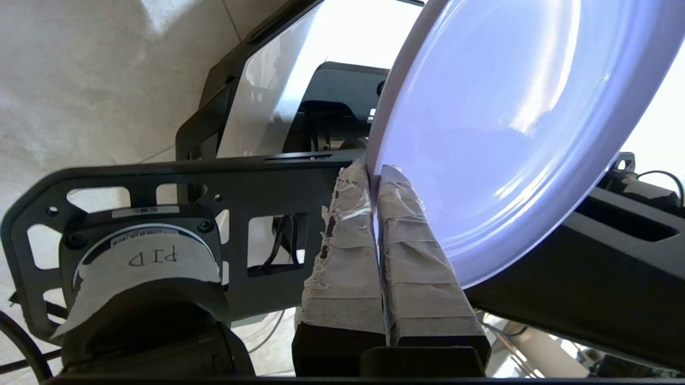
Give the depth of pixel <597, 272> relative to the camera.
1: 16.7 centimeters
2: 26.8 centimeters
2
How far does pixel <572, 183> lie from the point of view of this shot?
1: 11.2 centimeters
2: 15.8 centimeters
3: 22.3 centimeters
3
Does pixel <180, 223> fall at a range of less than 56 centimeters from the camera?
1: No
2: Yes
2
Under 100 centimeters from the camera, pixel <113, 40>?
1: No
2: Yes
2
Camera distance of pixel <495, 297>?
1: 14.1 centimeters
2: 21.1 centimeters
3: 31.7 centimeters
4: 9.4 centimeters
3
Can you tell how far pixel <45, 75> is from the camera?
1: 120.2 centimeters
2: 57.4 centimeters
2
Quick check: how far is pixel <180, 223> from pixel <113, 40>?
1: 171.6 centimeters
2: 323.4 centimeters
3: 91.0 centimeters
4: 48.3 centimeters
4
13 centimeters: is pixel <199, 215> farther than that from the camera?
1: No
2: Yes
2
